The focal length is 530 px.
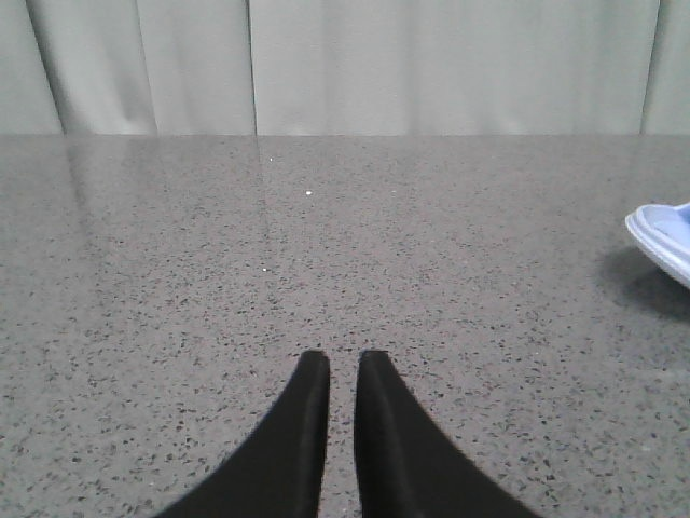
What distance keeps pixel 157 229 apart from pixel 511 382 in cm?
27.4

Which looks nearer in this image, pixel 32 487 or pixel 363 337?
pixel 32 487

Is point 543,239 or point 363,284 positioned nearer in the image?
point 363,284

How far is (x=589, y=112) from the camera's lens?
0.603 m

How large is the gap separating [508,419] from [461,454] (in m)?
0.152

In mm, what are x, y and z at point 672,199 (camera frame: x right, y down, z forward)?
(258, -30, 424)

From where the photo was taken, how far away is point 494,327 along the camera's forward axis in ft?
0.893

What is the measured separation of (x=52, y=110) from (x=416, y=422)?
2.316ft

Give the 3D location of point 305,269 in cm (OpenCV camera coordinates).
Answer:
(-2.5, 2.0, 33.4)

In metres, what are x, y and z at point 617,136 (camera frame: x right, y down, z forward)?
(0.303, -0.113, 0.599)

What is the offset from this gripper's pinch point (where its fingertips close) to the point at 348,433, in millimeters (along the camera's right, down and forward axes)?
(2, 43, 92)

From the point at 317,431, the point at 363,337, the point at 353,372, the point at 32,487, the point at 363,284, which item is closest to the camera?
the point at 317,431

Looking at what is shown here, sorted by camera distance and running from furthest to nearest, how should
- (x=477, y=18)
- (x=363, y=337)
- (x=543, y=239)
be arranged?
(x=477, y=18)
(x=543, y=239)
(x=363, y=337)

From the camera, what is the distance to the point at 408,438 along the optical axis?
0.080 metres

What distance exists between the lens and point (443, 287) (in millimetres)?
310

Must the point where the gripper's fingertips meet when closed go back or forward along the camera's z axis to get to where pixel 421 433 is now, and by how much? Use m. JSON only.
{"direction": "back", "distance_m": 0.035}

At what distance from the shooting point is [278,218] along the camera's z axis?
409 mm

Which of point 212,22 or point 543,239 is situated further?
point 212,22

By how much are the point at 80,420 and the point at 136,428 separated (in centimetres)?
2.5

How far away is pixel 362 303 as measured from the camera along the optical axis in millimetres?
295

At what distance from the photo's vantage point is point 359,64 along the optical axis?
0.596 m

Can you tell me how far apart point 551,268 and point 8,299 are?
321mm

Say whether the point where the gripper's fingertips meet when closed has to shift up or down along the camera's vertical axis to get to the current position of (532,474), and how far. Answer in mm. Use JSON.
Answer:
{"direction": "down", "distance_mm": 51}

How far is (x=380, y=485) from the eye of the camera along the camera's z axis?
0.079 metres

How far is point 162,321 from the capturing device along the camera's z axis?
0.934 ft

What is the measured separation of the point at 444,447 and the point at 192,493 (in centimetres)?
3.6

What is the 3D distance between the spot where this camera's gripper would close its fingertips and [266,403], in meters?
0.120
